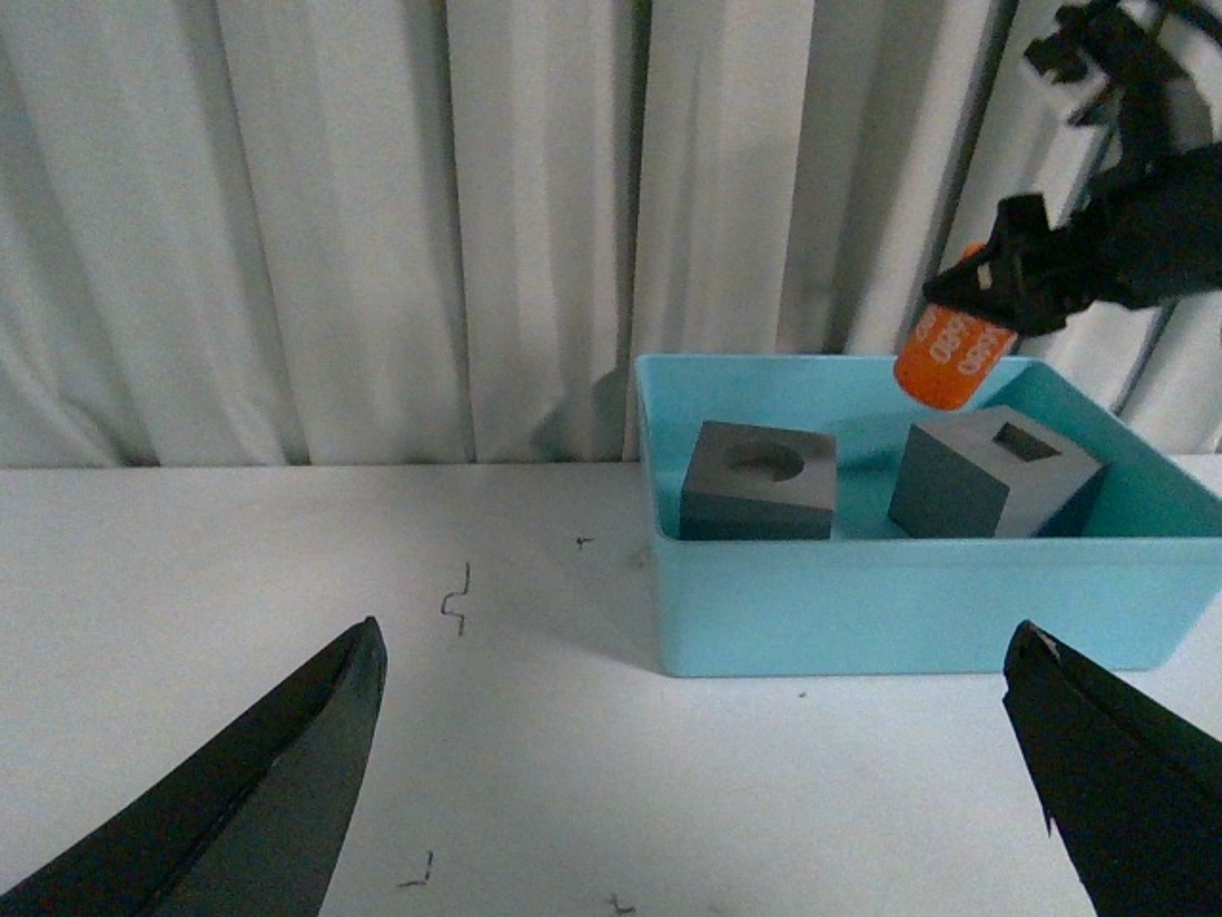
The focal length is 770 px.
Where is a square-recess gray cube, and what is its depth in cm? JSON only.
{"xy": [760, 482], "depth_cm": 44.2}
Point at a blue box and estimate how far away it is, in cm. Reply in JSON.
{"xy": [736, 619], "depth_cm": 40.7}
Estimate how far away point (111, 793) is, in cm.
37.2
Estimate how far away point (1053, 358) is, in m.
0.598
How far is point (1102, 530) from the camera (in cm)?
49.1
